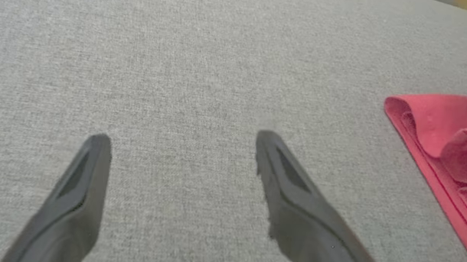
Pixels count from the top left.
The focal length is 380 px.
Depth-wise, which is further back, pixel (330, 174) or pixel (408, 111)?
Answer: Pixel (408, 111).
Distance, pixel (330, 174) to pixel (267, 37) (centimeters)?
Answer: 11.2cm.
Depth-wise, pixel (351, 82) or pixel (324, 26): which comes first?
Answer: Pixel (351, 82).
